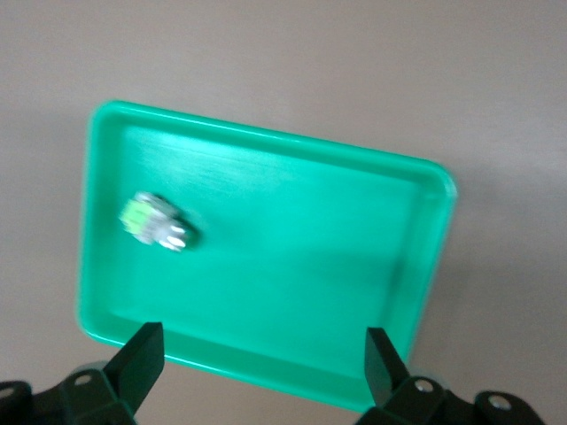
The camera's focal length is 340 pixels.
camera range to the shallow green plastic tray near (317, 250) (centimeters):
34
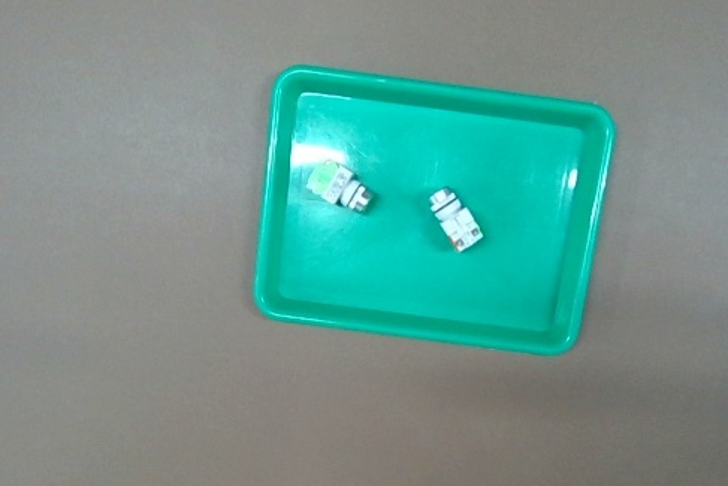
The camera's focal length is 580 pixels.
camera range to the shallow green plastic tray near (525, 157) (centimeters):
59
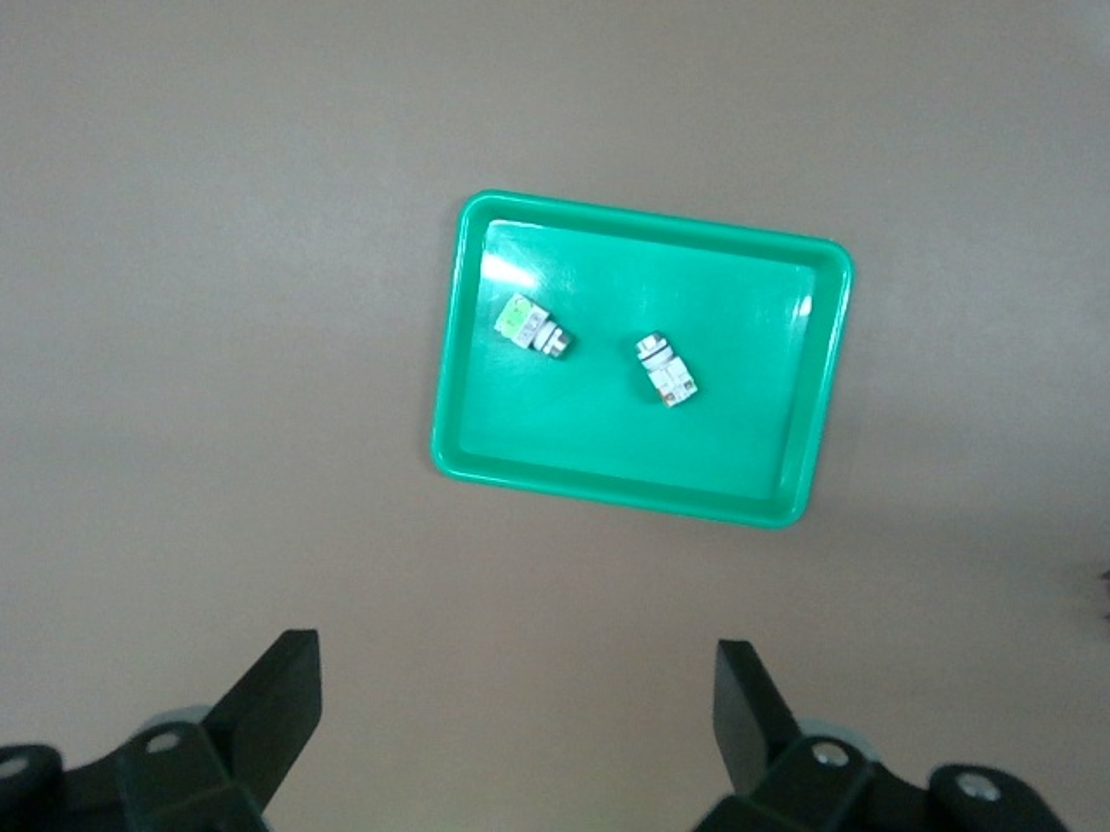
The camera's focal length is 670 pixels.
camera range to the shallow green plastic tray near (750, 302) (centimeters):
59
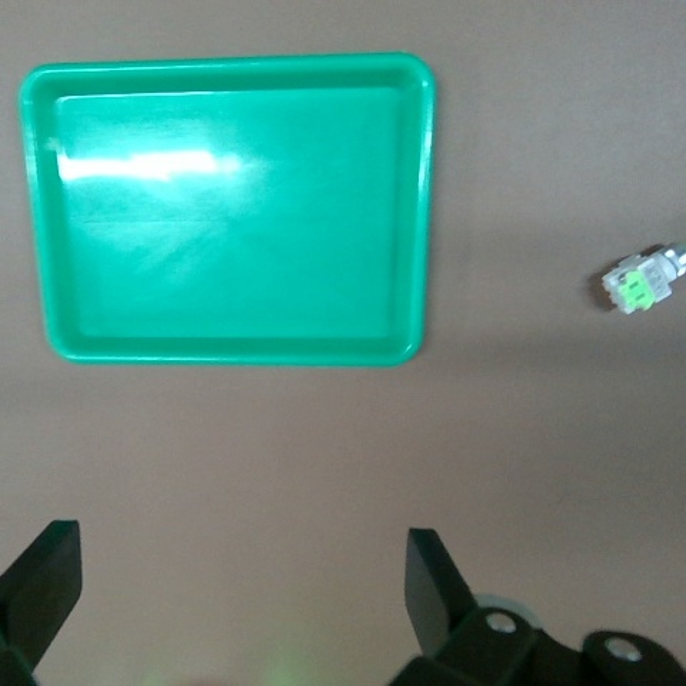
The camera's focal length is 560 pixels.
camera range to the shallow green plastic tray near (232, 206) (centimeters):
49
